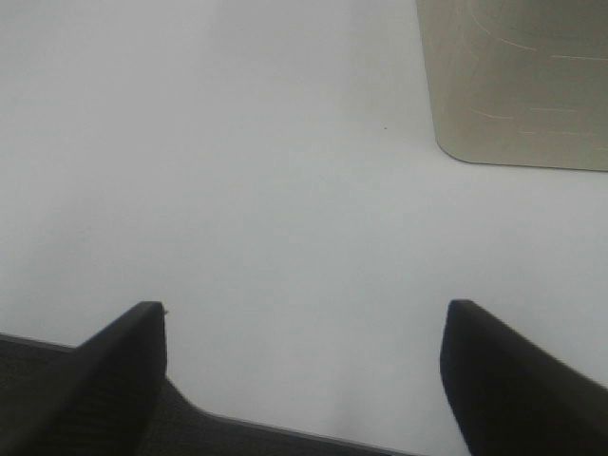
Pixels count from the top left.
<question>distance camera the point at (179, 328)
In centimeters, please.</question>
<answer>32.8cm</answer>
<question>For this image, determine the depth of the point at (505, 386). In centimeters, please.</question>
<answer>9.0cm</answer>
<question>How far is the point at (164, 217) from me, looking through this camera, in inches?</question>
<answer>14.8in</answer>
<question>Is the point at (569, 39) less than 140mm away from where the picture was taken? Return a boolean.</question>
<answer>false</answer>
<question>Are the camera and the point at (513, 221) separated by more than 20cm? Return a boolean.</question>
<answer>true</answer>
